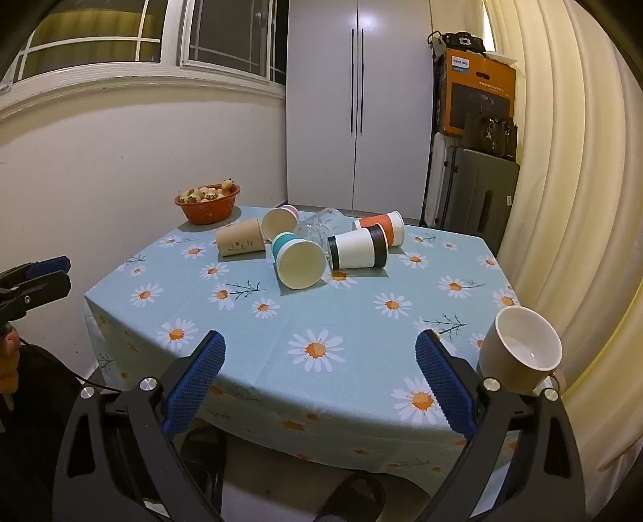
Would the brown paper cup located at 237,238 make it through a 10 cm-wide passage? Yes or no? -> yes
Depth-wise, the brown paper cup located at 237,238 or the beige mug located at 514,337: which comes first? Tell me briefly. -> That would be the beige mug.
